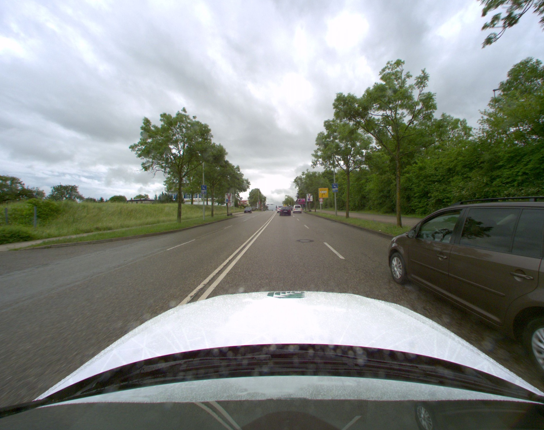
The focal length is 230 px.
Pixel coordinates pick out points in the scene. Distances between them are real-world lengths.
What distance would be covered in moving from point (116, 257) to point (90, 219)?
14904mm

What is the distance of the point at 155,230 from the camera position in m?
15.8

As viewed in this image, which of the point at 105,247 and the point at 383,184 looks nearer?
the point at 105,247

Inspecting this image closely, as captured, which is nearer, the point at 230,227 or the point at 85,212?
the point at 230,227

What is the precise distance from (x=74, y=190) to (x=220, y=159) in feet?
269

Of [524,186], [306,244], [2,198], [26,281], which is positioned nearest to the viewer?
[26,281]

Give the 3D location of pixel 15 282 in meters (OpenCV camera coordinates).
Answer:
(-6.15, 1.58, 5.89)

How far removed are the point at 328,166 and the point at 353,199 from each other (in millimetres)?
22231

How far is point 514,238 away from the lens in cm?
253

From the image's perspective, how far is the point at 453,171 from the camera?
17.6 meters

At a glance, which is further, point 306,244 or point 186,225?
point 186,225

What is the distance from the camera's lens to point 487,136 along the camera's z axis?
14.2 m

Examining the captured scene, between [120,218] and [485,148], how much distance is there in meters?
30.9

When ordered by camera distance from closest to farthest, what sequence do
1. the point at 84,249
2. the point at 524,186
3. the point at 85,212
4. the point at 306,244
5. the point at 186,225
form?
the point at 306,244
the point at 84,249
the point at 524,186
the point at 186,225
the point at 85,212

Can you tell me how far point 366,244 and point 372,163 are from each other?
42.0 feet

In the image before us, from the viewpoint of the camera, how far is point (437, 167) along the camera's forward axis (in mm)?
19853

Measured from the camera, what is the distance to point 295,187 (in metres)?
50.4

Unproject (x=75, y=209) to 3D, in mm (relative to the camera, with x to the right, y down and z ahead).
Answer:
(-17659, -508, 21513)

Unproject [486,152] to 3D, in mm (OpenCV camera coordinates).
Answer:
(13765, -3930, 13798)

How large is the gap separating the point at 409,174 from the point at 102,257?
2398cm

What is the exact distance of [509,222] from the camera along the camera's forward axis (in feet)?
7.64

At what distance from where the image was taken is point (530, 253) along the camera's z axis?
7.26ft

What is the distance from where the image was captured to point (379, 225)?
13.2m
